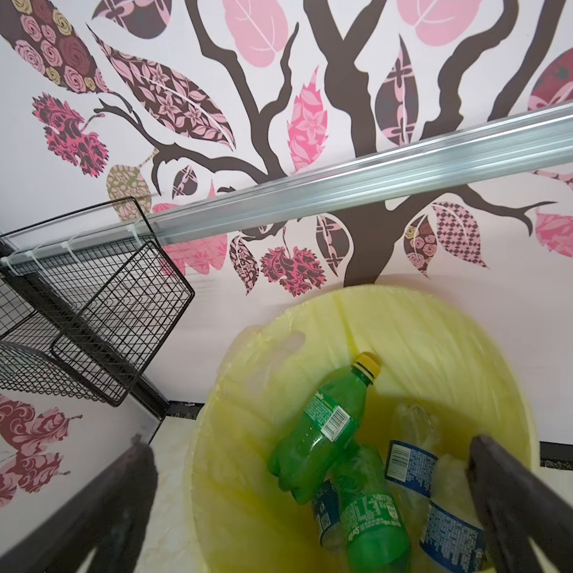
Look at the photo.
Would a small leftward shift of the gripper, as seen by the wrist camera, take it toward or away from the yellow cap at x=366, y=365? Away from.
With y growing downward, would a filter keeping objects whose y is greater than the y of the green bottle at x=369, y=516 keep the yellow cap at x=366, y=365? No.
